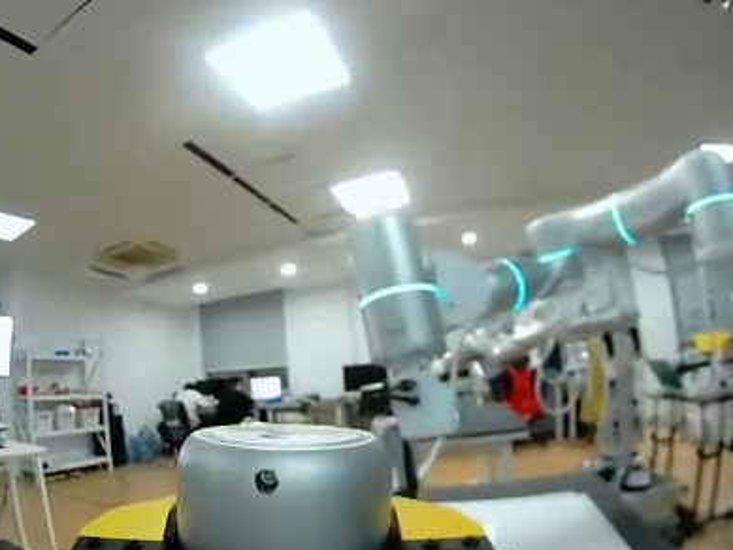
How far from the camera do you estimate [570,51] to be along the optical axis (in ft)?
6.255

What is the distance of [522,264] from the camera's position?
719 millimetres

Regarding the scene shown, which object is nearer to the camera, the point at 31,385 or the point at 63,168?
the point at 63,168

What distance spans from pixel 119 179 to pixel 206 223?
3.737 feet

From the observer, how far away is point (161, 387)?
485.2 centimetres

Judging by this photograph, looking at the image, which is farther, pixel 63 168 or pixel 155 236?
pixel 155 236

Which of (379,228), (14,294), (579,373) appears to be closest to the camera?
(379,228)

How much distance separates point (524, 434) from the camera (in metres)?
1.506

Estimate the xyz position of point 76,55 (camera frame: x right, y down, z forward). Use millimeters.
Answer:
(-1337, -1180, 1378)

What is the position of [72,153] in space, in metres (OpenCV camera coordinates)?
(-1.915, -0.917, 2.087)

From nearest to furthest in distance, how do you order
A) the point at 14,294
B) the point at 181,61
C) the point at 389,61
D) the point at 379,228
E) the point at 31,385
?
the point at 379,228 < the point at 181,61 < the point at 389,61 < the point at 31,385 < the point at 14,294

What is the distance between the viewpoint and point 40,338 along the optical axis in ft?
11.655

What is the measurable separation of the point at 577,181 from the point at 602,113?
1.146 metres

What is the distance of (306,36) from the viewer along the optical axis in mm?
1680

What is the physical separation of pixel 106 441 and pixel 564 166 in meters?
5.876

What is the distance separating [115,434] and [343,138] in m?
4.421

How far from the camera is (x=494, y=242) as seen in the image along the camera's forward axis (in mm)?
4836

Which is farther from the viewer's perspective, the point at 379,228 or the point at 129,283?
the point at 129,283

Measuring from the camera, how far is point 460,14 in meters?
1.699

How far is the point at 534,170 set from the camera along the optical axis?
3.354 metres

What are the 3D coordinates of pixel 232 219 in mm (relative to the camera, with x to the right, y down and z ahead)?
(-1266, -559, 3683)

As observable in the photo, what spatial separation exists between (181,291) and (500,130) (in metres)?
4.362

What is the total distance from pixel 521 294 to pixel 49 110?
248.3cm
